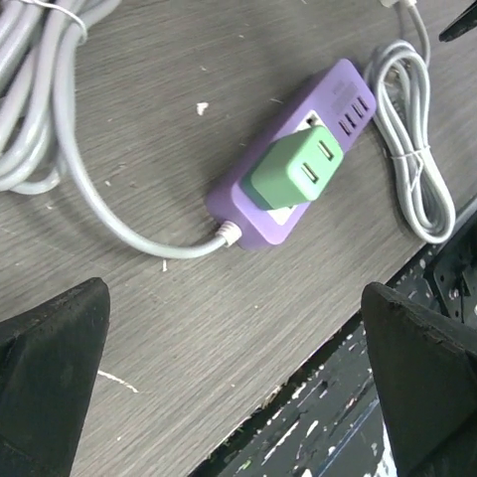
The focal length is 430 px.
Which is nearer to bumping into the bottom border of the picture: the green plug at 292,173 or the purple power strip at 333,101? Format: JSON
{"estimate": "the green plug"}
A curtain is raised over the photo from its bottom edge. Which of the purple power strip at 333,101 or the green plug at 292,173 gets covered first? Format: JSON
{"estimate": "the green plug"}
